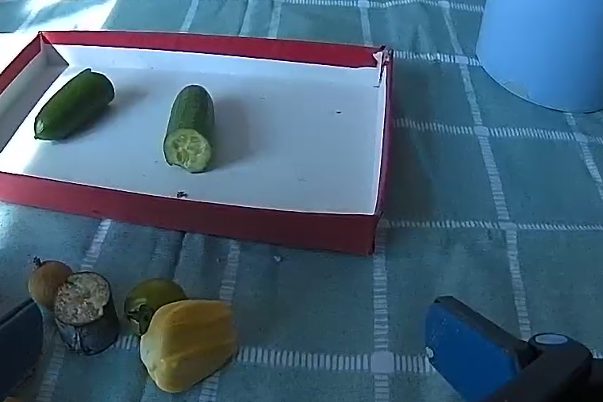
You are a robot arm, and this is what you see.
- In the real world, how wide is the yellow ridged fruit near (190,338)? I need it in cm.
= 5.2
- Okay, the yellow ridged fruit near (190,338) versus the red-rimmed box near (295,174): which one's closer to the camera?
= yellow ridged fruit
